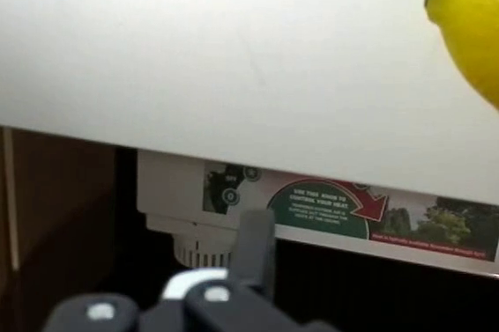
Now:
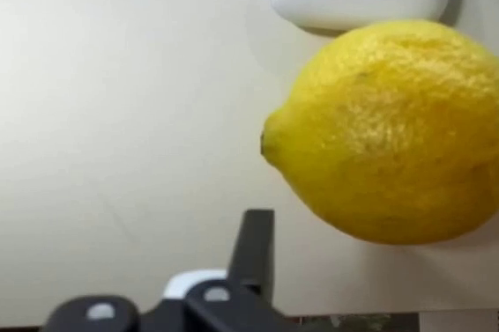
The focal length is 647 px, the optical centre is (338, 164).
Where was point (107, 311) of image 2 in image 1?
on the gripper
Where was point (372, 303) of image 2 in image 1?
[487, 190]
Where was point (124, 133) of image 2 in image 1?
out of view
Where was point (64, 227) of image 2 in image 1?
[201, 56]
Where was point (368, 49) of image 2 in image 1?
out of view
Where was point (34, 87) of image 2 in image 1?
out of view
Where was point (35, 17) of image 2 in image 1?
out of view
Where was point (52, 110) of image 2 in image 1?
out of view
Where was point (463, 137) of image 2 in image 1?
out of view
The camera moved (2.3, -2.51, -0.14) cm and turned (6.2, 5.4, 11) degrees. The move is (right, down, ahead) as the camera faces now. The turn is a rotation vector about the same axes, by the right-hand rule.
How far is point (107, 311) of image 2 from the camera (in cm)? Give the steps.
Match in image 1: it moves with the camera, so can't triangulate
Depth by eye ≈ 10.6 cm
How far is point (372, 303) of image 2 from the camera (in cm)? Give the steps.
Match in image 1: (487, 190)
Lens distortion: small
Corrected for the turn = (487, 190) rotated by (-6.2, -5.4, -11) degrees = (434, 236)
Shift in y = 236 - 303 = -67 px
Pixels from centre = 236 - 164 = 72 px
Depth = (focal length × move down - pixels from centre × move ahead) / shift = (647 × (-2.51) - 72 × (-0.14)) / (-67) = (-1623.97 - (-10.08)) / (-67) = -1613.89 / (-67) = 24.1 cm
